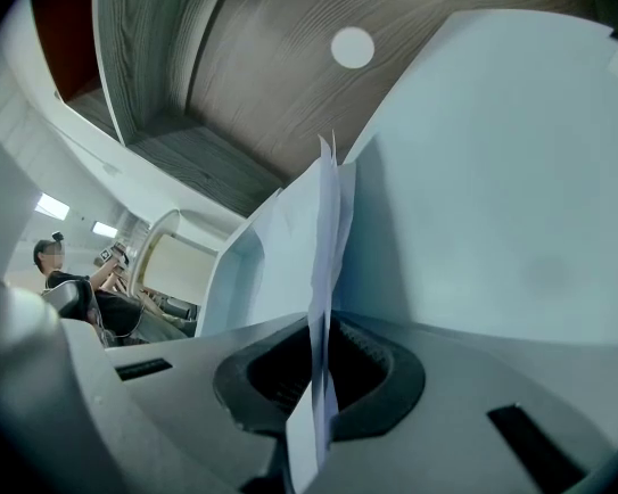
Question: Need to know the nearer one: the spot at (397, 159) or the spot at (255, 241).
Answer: the spot at (397, 159)

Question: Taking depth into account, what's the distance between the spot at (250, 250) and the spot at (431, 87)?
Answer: 32.3 centimetres

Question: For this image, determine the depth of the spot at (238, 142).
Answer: 32.4 centimetres

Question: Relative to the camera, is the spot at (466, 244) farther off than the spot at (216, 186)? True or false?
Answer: false

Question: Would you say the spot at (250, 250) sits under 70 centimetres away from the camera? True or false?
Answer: true

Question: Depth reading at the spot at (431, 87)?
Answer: 7.7 centimetres

